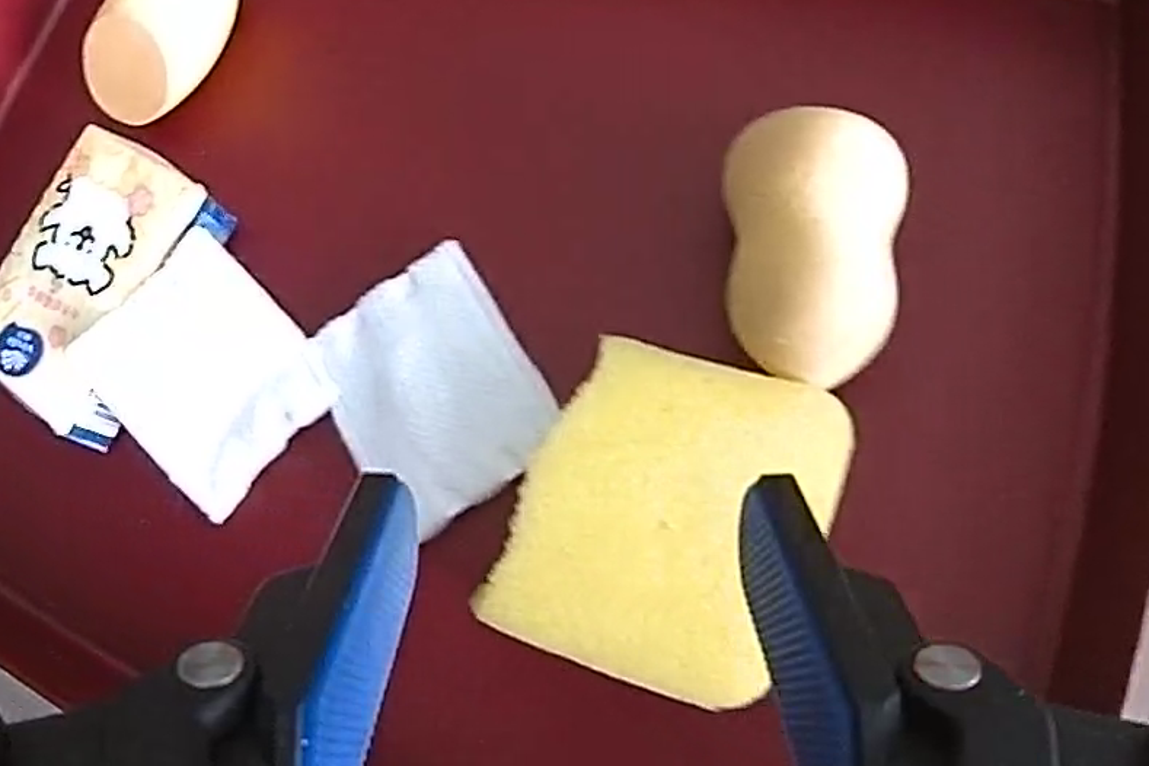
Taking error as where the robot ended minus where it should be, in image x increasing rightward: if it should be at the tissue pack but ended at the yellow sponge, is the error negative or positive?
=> positive
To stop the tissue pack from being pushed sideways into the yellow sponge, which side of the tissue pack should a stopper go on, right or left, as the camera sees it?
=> right
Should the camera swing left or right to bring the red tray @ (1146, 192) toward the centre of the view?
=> right
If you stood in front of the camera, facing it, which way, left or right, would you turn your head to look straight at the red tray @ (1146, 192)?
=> left
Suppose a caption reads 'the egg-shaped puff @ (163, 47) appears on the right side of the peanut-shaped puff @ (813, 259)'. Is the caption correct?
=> no
